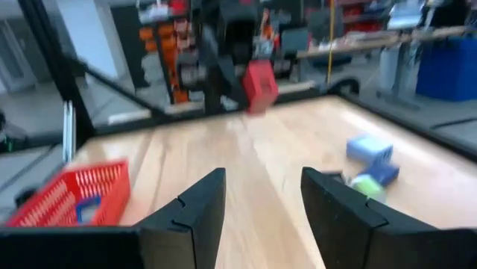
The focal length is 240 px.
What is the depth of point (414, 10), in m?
2.262
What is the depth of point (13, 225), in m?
0.292
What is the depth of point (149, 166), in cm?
48.7
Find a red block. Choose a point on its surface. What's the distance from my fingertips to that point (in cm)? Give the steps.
Where the fingertips would meet: at (263, 177), depth ≈ 10.9 cm
Red block: at (258, 81), depth ≈ 28.2 cm
Forward = object depth - fingertip depth = 28.2 - 10.9 = 17.3 cm
Right of the fingertips ≈ 1.2 cm
Down from the fingertips ≈ -8.1 cm
Straight-line distance = √(forward² + right² + down²) = √(17.3² + 1.2² + (-8.1)²) = 19.1 cm
